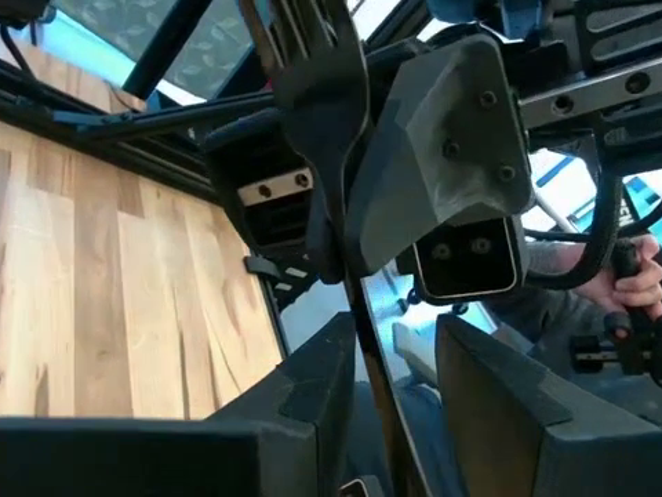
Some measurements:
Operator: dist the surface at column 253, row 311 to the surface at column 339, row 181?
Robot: 0.455 m.
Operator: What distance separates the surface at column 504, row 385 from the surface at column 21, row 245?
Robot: 0.427 m.
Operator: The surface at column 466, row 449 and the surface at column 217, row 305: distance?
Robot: 0.462 m.
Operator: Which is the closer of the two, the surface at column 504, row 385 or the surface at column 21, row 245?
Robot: The surface at column 504, row 385.
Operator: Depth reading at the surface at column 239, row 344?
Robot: 0.494 m.
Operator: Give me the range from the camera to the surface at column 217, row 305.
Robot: 0.510 m.
